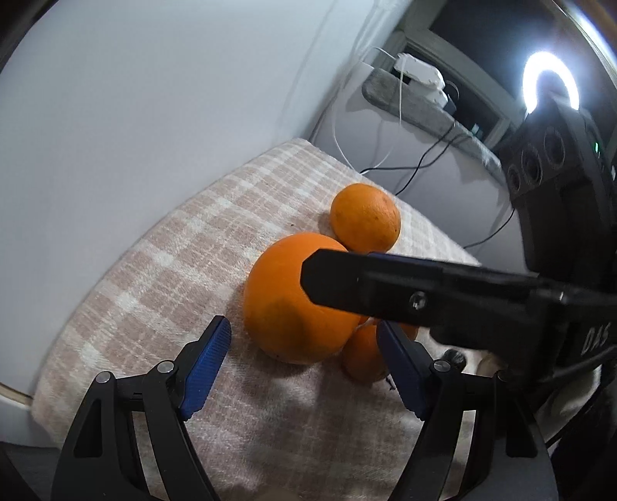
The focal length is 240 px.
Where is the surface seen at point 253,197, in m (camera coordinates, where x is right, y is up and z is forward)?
(-0.047, 0.055, 0.213)

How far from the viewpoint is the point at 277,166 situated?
0.269 meters

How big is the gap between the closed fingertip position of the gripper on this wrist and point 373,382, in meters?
0.067

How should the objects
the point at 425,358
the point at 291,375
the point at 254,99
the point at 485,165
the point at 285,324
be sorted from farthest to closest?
the point at 485,165
the point at 254,99
the point at 291,375
the point at 285,324
the point at 425,358

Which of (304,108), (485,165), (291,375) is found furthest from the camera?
(485,165)

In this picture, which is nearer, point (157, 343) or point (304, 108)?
point (157, 343)

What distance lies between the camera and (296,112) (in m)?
0.307

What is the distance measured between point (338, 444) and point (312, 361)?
0.058 metres

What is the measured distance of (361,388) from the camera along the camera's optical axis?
13.0 cm

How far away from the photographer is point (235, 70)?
0.124m

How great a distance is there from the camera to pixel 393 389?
0.136 metres

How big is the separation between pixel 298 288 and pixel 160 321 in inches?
3.11

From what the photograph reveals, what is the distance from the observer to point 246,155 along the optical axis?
0.244m

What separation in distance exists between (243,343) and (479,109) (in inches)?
56.76

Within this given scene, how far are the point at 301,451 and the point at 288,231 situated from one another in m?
0.164

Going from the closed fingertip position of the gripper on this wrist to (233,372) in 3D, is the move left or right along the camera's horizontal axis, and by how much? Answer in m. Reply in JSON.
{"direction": "left", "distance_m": 0.036}

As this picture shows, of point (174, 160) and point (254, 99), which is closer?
point (174, 160)

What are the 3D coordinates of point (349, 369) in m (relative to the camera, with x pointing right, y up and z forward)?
(0.027, -0.066, 0.126)

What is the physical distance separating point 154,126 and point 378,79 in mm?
465

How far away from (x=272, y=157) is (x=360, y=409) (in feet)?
0.923

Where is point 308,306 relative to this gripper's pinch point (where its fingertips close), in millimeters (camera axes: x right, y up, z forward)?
(2, 14, -36)

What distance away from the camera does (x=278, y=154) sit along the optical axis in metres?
0.293

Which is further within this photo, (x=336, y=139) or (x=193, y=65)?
(x=336, y=139)

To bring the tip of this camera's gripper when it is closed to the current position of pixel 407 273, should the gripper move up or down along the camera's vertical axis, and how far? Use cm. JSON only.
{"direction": "up", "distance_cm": 3.0}

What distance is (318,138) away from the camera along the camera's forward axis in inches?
19.79

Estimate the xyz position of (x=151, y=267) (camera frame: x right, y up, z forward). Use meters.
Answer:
(-0.094, -0.007, 0.125)

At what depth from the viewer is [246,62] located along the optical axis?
0.127m
